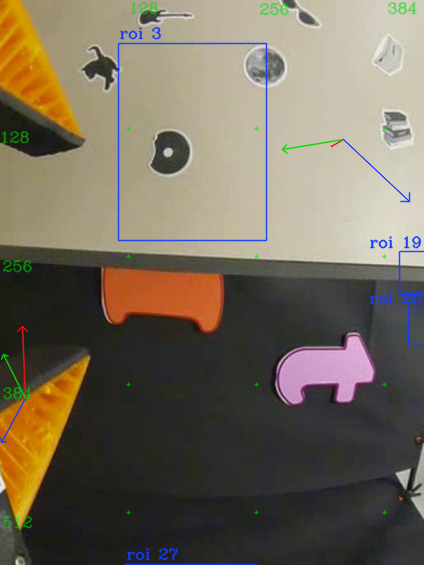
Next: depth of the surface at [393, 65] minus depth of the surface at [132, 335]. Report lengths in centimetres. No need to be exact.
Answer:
Around -61 centimetres.
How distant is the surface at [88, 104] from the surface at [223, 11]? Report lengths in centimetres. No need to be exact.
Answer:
Around 16 centimetres.
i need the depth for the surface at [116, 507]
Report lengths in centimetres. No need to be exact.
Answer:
Around 85 centimetres.
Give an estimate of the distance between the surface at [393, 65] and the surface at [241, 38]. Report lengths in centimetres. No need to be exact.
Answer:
Around 17 centimetres.
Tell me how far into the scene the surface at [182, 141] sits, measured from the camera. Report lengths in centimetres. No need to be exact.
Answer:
Around 33 centimetres.
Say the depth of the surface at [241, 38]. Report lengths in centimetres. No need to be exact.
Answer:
Around 31 centimetres.
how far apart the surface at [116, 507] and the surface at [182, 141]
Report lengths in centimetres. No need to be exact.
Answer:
Around 88 centimetres.
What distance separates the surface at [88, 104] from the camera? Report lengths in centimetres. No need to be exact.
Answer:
Around 32 centimetres.
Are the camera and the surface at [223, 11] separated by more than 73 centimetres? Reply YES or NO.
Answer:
NO.
